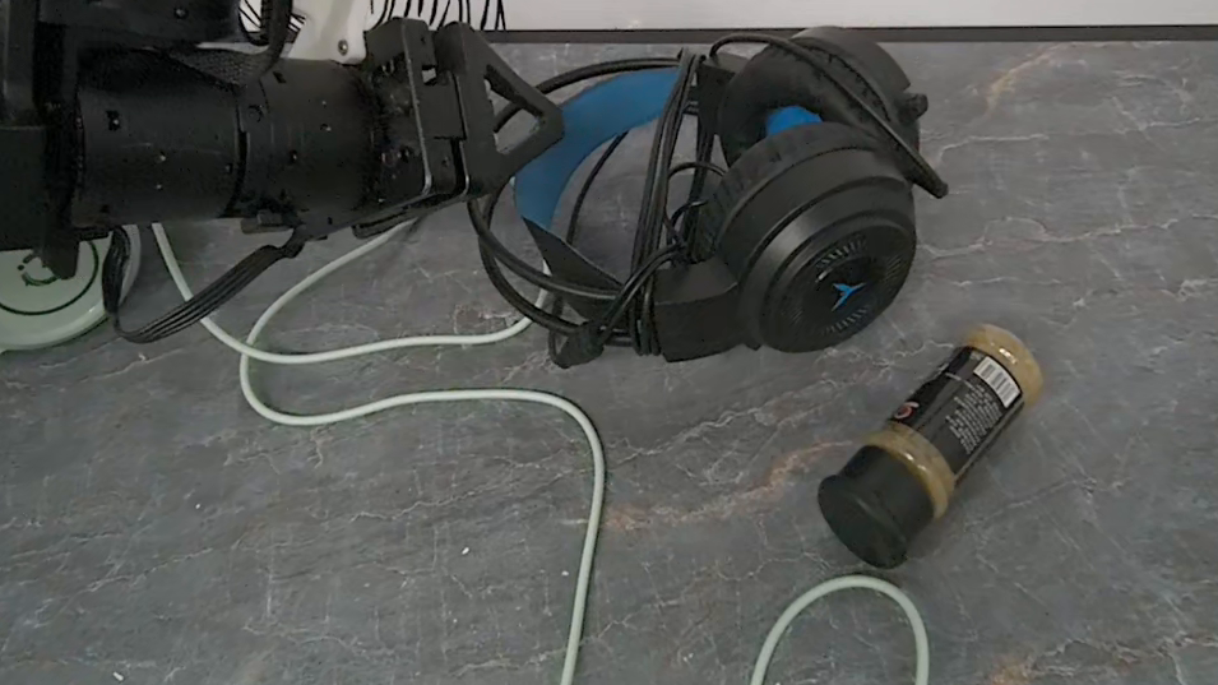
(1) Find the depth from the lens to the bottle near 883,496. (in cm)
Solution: Somewhere near 32.7 centimetres.
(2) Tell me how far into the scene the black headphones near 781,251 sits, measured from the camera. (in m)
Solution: It's 0.357 metres away.
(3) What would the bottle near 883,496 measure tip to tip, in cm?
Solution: It comes to about 10.9 centimetres.
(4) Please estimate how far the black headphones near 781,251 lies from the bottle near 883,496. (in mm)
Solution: 99 millimetres
